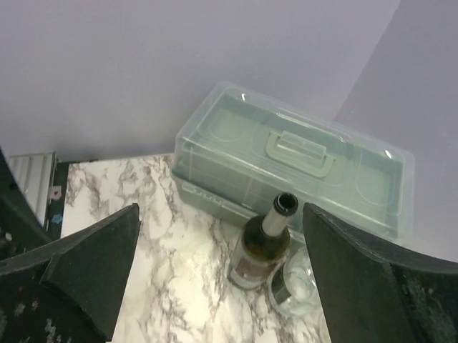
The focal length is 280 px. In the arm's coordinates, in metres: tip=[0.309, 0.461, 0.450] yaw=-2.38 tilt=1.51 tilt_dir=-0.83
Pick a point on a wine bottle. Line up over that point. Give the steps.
Wine bottle: at (262, 243)
Going straight down, the gripper lands at: (191, 328)
Offset right in the image ≈ 0.084 m
Offset up in the image ≈ 0.077 m
Image right, in the arm's axes = (cos(yaw), sin(yaw)) = (cos(-2.38), sin(-2.38)) = (-0.724, -0.690)
Image up, in the arm's axes = (-sin(yaw), cos(yaw)) = (0.690, -0.724)
Move = offset right * image right + offset up * image up = 0.084 * (-0.724, -0.690) + 0.077 * (0.690, -0.724) = (-0.008, -0.114) m
New position = tip + move = (0.309, 0.461) + (-0.008, -0.114) = (0.301, 0.347) m
Distance to move = sqrt((-0.008)^2 + (-0.114)^2) = 0.114 m
Lined up to begin with (within 0.02 m)? 0.114 >= 0.02, so no
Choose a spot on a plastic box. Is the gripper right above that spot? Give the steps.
Plastic box: at (247, 148)
Going straight down, the gripper lands at: (191, 328)
Offset right in the image ≈ 0.068 m
Offset up in the image ≈ 0.239 m
Image right, in the arm's axes = (cos(yaw), sin(yaw)) = (cos(-2.38), sin(-2.38)) = (-0.724, -0.690)
Image up, in the arm's axes = (-sin(yaw), cos(yaw)) = (0.690, -0.724)
Move = offset right * image right + offset up * image up = 0.068 * (-0.724, -0.690) + 0.239 * (0.690, -0.724) = (0.116, -0.220) m
New position = tip + move = (0.309, 0.461) + (0.116, -0.220) = (0.425, 0.241) m
Distance to move = sqrt(0.116^2 + (-0.220)^2) = 0.249 m
Lined up (within 0.02 m)? 0.249 >= 0.02, so no
